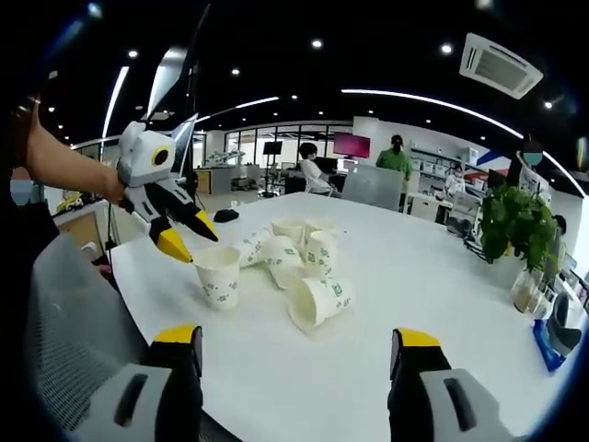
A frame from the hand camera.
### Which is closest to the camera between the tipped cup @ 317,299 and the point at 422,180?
the tipped cup @ 317,299

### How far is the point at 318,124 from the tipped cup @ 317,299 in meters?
6.06 m

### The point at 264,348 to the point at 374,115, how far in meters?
5.72 m

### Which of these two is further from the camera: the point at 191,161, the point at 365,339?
the point at 191,161

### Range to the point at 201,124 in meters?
4.86 m

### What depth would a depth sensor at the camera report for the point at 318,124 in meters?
5.13 m

